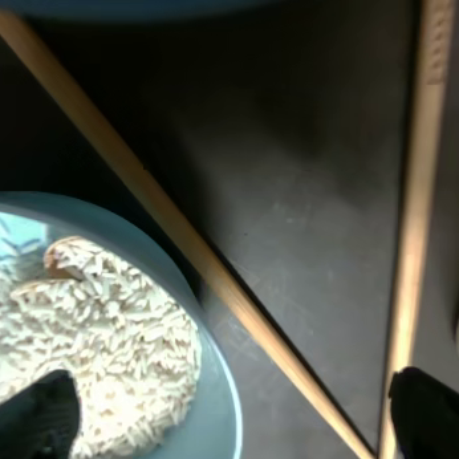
Q: Rotate the picture 90 degrees anticlockwise: which edge, bottom or top, is the rice scraps at (56, 330) now closer to?
A: Bottom.
Q: If a rail moved the gripper sideways until it reached the rice scraps at (56, 330), would it carry the gripper right or left in the camera image?
A: Left.
